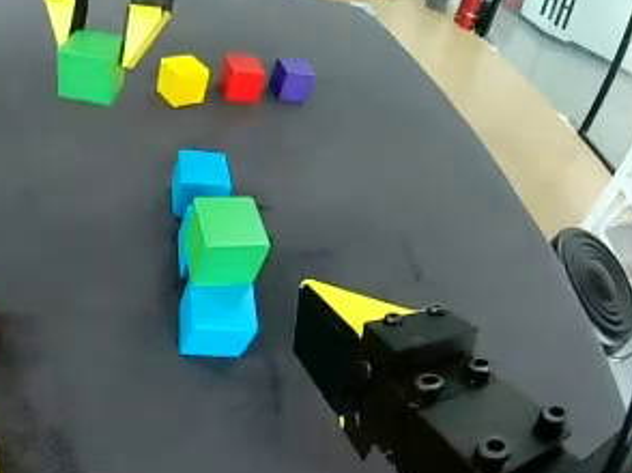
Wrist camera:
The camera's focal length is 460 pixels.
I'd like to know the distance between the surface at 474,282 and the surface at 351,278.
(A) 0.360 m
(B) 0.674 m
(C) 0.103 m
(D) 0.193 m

(C) 0.103 m

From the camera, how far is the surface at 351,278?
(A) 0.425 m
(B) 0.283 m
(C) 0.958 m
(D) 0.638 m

(B) 0.283 m

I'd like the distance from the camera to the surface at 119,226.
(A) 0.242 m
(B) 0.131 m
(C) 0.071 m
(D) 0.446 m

(A) 0.242 m

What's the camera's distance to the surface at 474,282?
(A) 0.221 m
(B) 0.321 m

(B) 0.321 m

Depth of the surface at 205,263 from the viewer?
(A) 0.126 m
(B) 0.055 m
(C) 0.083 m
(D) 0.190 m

(D) 0.190 m

